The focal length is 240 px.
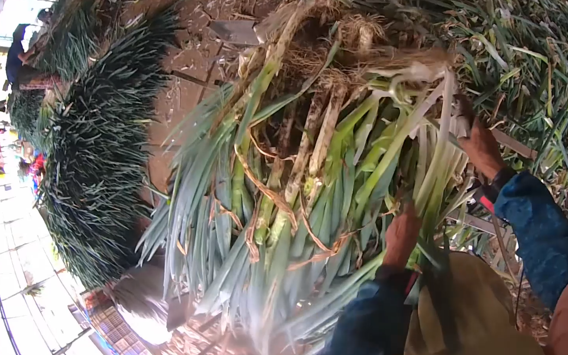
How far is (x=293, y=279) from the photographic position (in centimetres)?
59.8

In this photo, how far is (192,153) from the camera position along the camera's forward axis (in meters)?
0.566

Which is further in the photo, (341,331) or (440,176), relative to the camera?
(440,176)

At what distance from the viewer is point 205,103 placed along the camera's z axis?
35.95 inches

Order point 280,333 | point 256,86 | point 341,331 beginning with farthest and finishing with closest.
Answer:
1. point 280,333
2. point 256,86
3. point 341,331

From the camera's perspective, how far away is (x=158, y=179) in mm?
1571

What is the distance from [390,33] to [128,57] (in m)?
1.448

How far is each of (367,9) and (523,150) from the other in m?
0.899

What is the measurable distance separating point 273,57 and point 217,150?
245 mm

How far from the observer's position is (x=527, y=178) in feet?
0.707

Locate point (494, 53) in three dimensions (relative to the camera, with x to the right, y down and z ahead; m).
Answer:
(0.879, -0.562, 0.631)

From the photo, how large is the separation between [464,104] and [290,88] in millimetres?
398

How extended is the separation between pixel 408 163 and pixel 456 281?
35.0cm

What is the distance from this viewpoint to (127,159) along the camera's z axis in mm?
1401

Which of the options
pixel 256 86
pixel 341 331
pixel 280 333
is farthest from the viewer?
pixel 280 333

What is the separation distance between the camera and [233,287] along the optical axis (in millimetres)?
595

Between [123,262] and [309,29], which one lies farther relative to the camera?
[123,262]

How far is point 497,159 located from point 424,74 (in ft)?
1.012

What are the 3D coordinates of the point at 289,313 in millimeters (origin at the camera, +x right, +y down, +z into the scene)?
(6, 395, 623)

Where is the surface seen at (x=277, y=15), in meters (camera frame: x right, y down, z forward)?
(-0.031, -0.426, 0.530)

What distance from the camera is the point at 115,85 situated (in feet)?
3.835

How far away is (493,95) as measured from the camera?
755 mm
